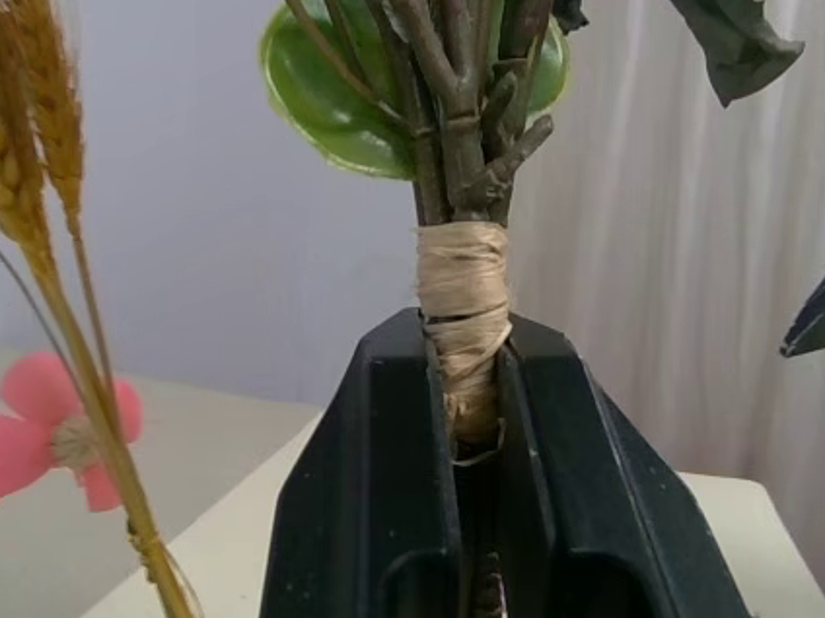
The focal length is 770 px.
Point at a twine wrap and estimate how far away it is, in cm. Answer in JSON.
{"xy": [462, 257], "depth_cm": 8.8}
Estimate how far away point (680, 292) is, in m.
1.219
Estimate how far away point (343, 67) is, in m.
0.101
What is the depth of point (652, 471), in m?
0.068
